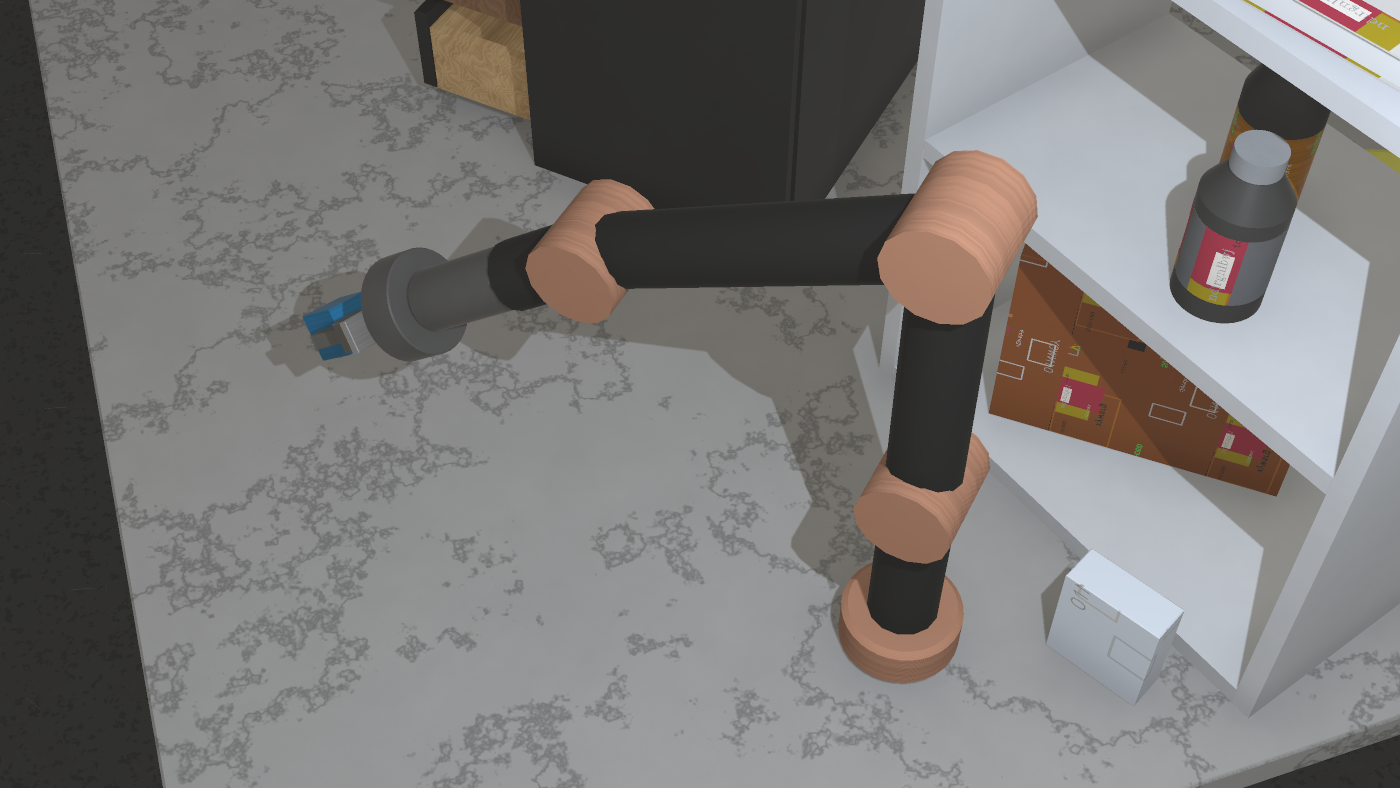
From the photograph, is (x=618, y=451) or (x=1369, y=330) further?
(x=618, y=451)

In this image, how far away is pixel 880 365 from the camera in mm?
1307

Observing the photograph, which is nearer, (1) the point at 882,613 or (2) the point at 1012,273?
(1) the point at 882,613

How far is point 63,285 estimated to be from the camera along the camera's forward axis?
7.331 ft

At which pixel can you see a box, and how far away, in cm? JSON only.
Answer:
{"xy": [1113, 626], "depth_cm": 109.2}

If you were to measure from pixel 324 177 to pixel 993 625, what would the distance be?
0.66 meters

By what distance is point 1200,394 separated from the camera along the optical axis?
1.17 meters

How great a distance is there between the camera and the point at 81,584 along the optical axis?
194.4 cm

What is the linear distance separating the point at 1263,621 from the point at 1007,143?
35.3cm

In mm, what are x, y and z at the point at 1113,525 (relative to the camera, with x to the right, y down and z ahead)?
(280, 89, 1201)

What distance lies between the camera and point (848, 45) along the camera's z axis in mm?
1333

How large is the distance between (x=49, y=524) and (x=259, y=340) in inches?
31.70

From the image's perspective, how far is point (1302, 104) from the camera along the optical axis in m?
0.99

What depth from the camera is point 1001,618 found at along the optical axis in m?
1.17

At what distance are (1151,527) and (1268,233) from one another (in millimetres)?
292

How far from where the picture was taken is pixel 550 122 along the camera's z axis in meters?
1.40

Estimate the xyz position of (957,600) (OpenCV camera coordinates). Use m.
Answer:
(0.165, 0.133, 1.137)

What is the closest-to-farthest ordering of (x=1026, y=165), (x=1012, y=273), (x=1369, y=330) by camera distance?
(x=1369, y=330)
(x=1026, y=165)
(x=1012, y=273)
